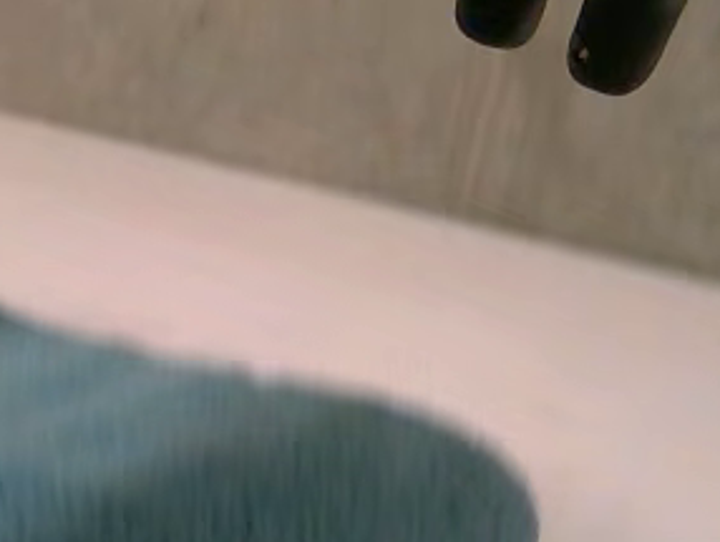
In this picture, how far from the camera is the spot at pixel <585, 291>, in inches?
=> About 23 inches
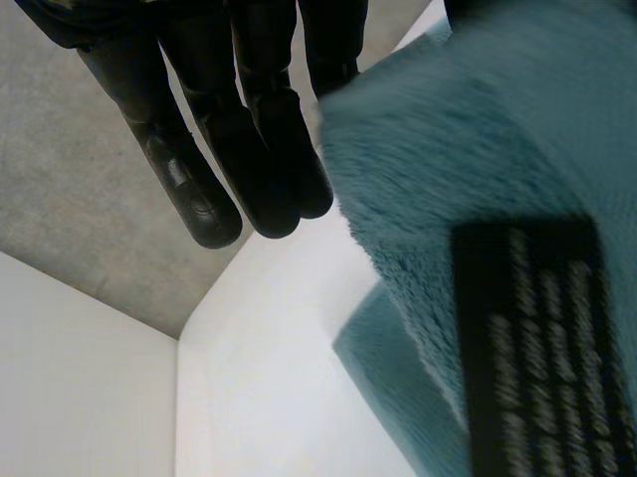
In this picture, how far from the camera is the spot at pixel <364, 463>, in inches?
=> About 9 inches
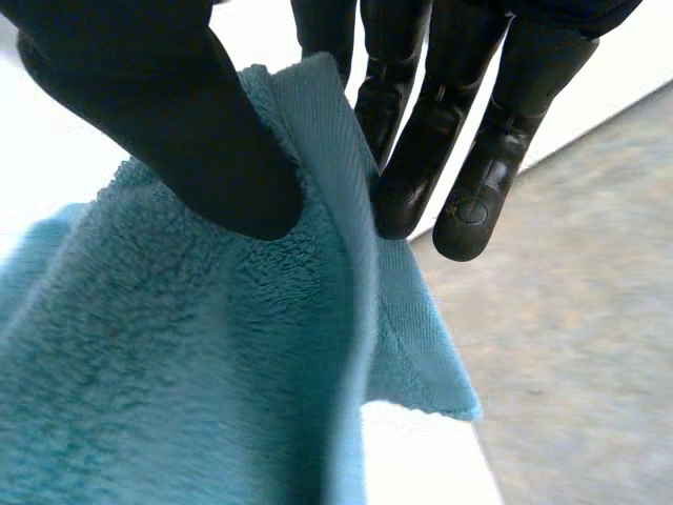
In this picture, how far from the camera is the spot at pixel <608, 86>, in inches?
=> About 27 inches
